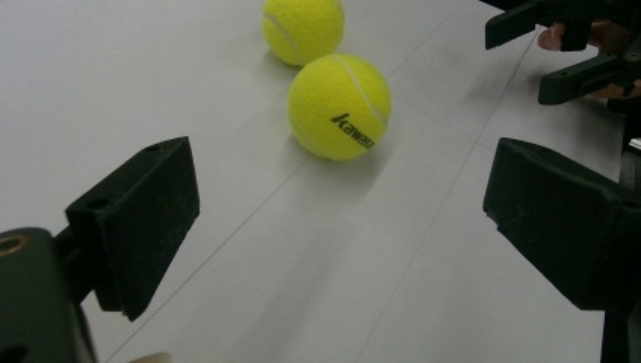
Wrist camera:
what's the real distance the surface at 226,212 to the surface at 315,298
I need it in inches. 2.8 inches
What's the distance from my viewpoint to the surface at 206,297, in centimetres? 16.3 centimetres
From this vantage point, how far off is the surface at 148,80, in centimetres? 24.8 centimetres
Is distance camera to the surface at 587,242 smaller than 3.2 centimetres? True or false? false
